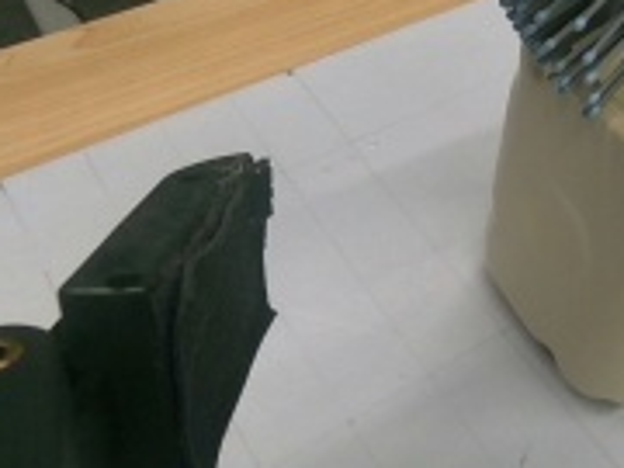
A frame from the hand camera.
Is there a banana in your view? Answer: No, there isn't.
Depth reading at the cream square ceramic cup at column 604, row 251, in mm? No need to be exact. Answer in a sentence. Answer: The image puts the cream square ceramic cup at column 604, row 251 at a depth of 178 millimetres.
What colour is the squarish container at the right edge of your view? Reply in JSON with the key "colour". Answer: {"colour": "beige"}
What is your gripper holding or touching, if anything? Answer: Nothing visible.
